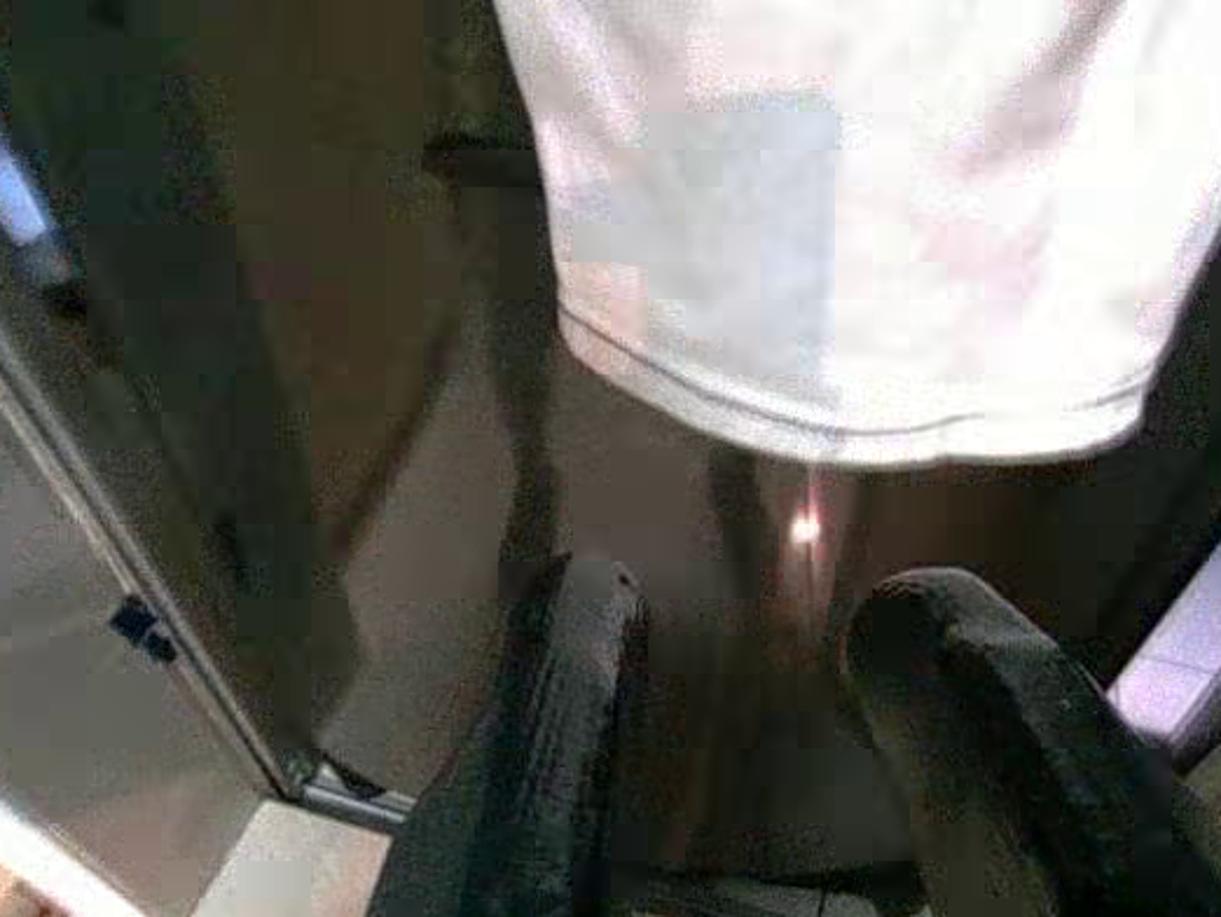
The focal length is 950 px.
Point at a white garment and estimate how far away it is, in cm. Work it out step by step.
Position in the image: (868, 232)
Endpoints: (553, 232), (1217, 232)
Size in pixels = 1217 - 553 = 664 px
Physical size ≈ 17.2 cm
Distance = focal length × physical size / size in pixels = 950 × 17.2 / 664 = 24.6 cm
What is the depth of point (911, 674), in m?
0.090
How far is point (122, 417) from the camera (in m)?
0.531
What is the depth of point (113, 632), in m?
0.607
